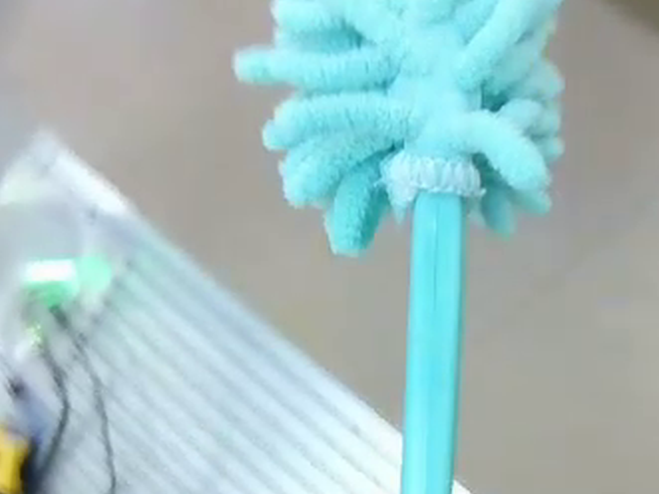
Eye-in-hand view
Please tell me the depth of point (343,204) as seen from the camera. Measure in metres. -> The depth is 0.150 m.
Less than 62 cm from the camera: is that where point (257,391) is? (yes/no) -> No.
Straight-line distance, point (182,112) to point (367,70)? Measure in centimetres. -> I'd say 59.0 cm.
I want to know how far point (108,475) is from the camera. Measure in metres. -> Maybe 0.873 m.
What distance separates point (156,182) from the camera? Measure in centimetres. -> Close to 70.9 cm.
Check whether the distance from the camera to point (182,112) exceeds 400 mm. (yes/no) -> Yes.
